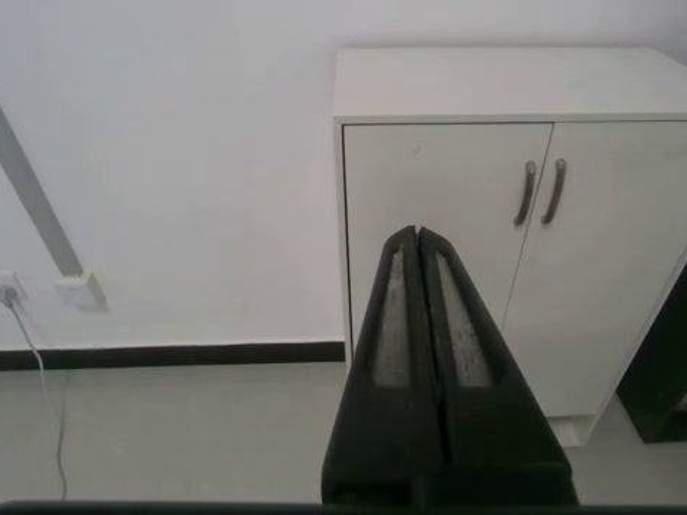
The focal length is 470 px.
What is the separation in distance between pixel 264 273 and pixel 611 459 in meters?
0.804

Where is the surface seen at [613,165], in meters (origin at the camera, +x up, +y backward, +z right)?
(0.106, -0.514, 0.309)

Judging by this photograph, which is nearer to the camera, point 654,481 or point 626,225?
point 626,225

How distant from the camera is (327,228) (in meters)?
0.875

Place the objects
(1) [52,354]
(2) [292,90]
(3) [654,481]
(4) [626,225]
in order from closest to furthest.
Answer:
(4) [626,225]
(2) [292,90]
(3) [654,481]
(1) [52,354]

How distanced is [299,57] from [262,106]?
97 mm

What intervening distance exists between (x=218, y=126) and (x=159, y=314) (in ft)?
1.528

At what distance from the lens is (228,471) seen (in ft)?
3.115

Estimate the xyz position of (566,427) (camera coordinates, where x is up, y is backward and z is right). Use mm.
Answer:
(-352, -934, 462)

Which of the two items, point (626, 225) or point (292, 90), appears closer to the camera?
point (626, 225)

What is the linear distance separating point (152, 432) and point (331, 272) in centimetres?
51.4

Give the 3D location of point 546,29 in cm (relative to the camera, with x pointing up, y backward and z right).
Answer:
(33.3, -66.3, 29.5)

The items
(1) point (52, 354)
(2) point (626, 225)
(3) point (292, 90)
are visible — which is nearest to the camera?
(2) point (626, 225)

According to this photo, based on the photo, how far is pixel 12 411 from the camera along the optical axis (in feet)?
3.549

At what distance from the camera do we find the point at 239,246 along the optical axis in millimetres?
916

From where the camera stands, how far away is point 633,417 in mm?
942

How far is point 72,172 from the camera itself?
0.824 metres

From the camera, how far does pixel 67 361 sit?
3.696 feet

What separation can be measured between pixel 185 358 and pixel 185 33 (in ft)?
2.323

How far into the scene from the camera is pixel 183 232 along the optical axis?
898 millimetres

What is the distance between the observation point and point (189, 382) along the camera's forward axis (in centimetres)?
109.6

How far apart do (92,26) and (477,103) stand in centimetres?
55.0
